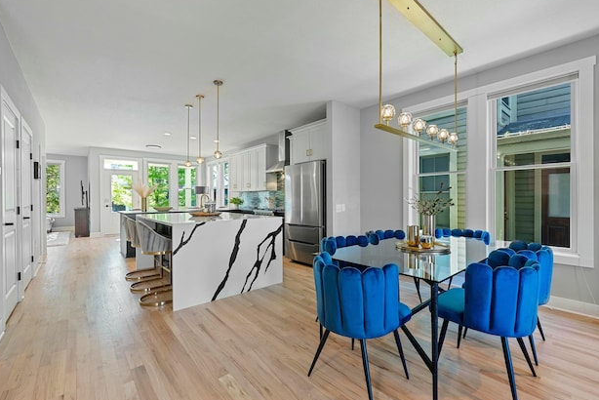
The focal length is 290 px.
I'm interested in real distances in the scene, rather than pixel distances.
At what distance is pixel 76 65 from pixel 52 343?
9.60 feet

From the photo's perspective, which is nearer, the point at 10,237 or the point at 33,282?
the point at 10,237

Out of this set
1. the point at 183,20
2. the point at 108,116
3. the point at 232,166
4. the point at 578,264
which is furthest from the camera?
the point at 232,166

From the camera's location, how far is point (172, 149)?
8.78 metres

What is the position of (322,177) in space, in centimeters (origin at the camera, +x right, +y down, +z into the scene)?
(37, -37, 475)

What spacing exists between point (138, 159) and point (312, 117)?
650 cm

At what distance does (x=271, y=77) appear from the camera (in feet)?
12.1

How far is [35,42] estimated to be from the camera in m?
2.82

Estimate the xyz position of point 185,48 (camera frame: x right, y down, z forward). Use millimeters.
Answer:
(-1150, -1535, 2947)

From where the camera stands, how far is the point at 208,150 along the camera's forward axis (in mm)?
8902

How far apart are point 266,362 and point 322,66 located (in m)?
3.04

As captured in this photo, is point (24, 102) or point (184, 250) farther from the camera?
point (24, 102)

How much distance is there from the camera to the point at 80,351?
2200 millimetres

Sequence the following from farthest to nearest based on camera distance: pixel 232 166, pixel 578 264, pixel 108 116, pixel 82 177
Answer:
pixel 82 177 > pixel 232 166 > pixel 108 116 > pixel 578 264

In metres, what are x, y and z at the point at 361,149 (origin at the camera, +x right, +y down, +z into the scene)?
(1.04, -0.85, 4.92)

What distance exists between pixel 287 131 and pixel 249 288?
3593mm

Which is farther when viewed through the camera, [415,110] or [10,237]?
[415,110]

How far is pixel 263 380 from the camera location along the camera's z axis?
1.86 m

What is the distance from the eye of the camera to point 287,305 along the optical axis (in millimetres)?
3171

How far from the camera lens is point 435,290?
165 cm

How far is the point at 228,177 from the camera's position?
8536mm

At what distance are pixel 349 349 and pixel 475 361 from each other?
89cm

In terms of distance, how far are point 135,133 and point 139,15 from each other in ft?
16.3
